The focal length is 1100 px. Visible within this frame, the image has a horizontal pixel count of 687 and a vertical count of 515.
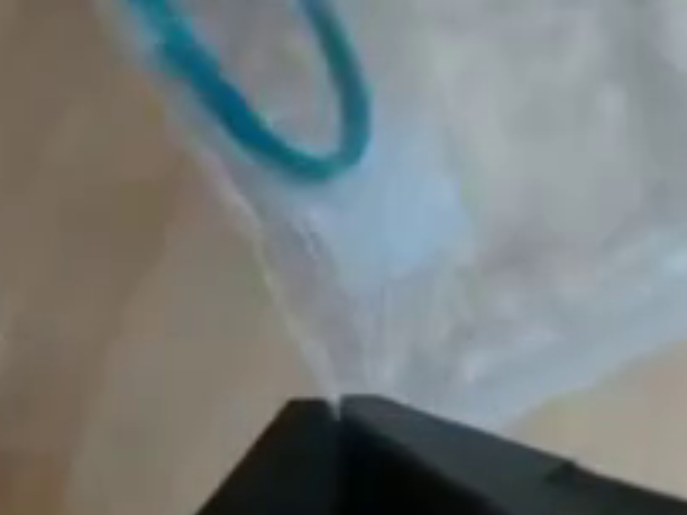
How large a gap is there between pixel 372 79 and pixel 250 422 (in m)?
0.054

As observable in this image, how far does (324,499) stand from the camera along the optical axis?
0.081 meters

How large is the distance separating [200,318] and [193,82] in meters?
0.031

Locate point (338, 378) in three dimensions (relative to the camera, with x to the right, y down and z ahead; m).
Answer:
(-0.001, 0.017, 0.156)

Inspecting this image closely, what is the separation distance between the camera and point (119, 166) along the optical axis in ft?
0.451

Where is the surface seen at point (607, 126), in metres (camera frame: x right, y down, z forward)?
(0.044, -0.022, 0.192)

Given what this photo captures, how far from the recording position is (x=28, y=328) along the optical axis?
0.424ft

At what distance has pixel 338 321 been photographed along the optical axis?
0.514 ft

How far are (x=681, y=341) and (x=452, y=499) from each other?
13.3cm

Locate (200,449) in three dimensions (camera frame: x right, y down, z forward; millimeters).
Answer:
(-19, 25, 142)

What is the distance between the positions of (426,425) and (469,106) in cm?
8.5

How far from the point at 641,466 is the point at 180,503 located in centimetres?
8.8

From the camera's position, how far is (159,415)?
0.139m

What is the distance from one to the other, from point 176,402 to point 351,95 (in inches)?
2.05

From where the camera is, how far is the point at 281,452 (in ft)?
0.292

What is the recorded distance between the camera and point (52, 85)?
0.133 metres

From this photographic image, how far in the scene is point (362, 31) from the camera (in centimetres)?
16.2

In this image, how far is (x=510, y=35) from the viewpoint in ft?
0.589
